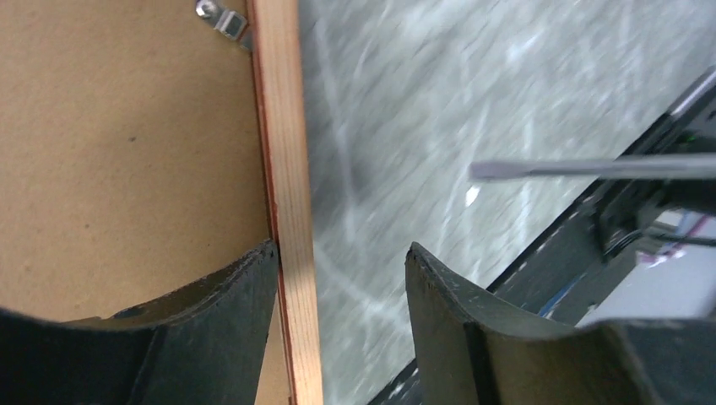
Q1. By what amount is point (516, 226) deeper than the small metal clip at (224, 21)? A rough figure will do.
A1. Approximately 12 cm

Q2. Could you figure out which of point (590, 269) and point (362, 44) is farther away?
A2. Point (590, 269)

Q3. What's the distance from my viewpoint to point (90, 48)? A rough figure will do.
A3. Approximately 11 cm

